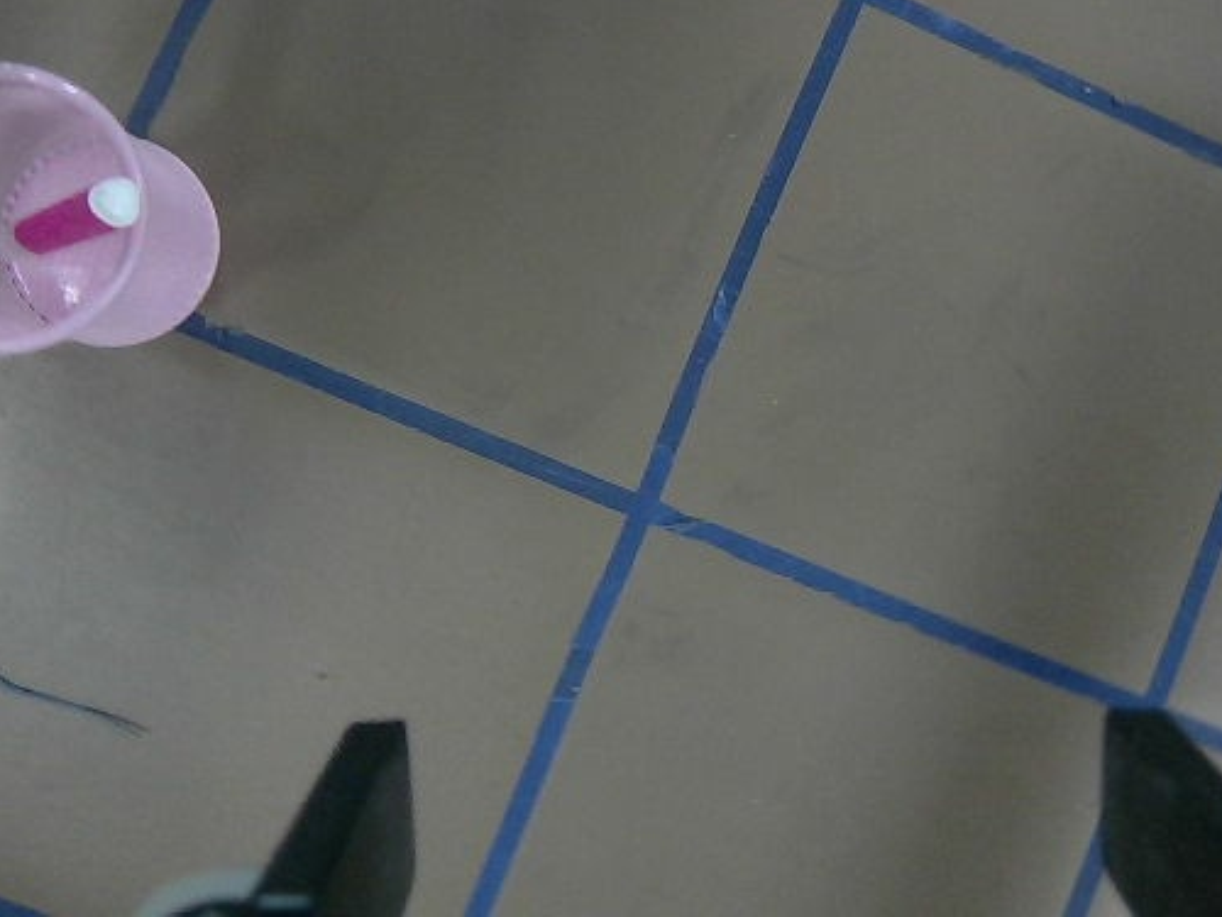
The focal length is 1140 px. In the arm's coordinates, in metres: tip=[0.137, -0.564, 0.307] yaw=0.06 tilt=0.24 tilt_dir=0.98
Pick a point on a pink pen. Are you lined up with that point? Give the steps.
Pink pen: pixel (103, 209)
Going straight down, the gripper lands at: (588, 532)
Gap right in the image ≈ -0.154 m
Gap up in the image ≈ 0.113 m
Image right, in the arm's axes = (cos(yaw), sin(yaw)) = (cos(0.06), sin(0.06)) = (0.998, 0.060)
Image up, in the arm's axes = (-sin(yaw), cos(yaw)) = (-0.060, 0.998)
Move = gap right × image right + gap up × image up = -0.154 × (0.998, 0.060) + 0.113 × (-0.060, 0.998) = (-0.160, 0.104) m
New position = tip + move = (0.137, -0.564) + (-0.160, 0.104) = (-0.023, -0.460) m
Distance to move = √((-0.160)² + 0.104²) = 0.191 m
Lined up (within 0.02 m)? 0.191 ≥ 0.02, so no
